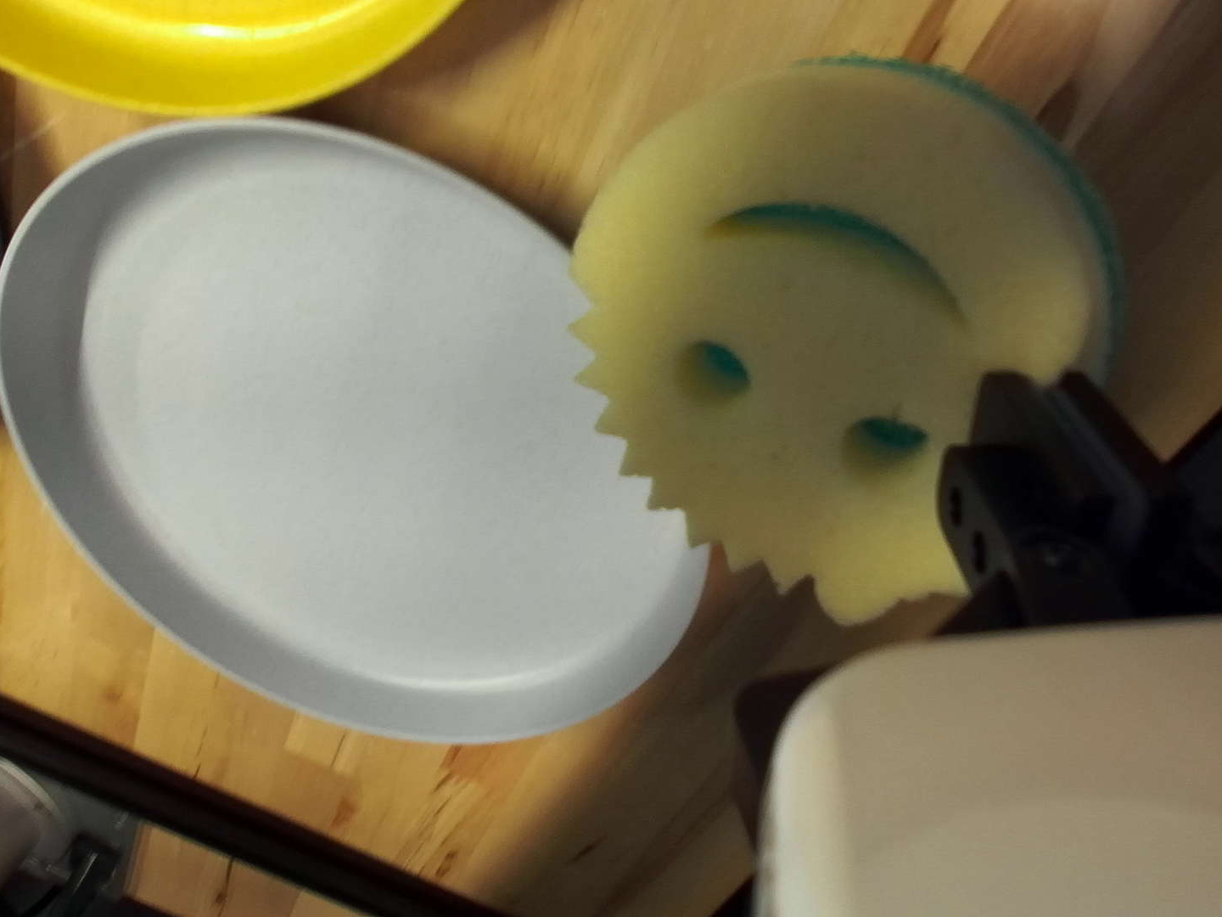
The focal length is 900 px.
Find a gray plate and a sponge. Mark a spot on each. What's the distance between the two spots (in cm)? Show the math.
Gray plate: pixel (355, 426), depth ≈ 32.0 cm
Sponge: pixel (812, 364), depth ≈ 15.8 cm
Offset across the image ≈ 13.7 cm
Depth offset = 32.0 - 15.8 = 16.2 cm
Straight-line distance = sqrt(offset across the image^2 + depth offset^2) = sqrt(13.7^2 + 16.2^2) = 21.2 cm
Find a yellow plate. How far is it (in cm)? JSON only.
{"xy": [203, 42], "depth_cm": 25.2}
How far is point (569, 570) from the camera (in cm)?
33.9
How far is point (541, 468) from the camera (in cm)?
31.6
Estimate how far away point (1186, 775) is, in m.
0.07
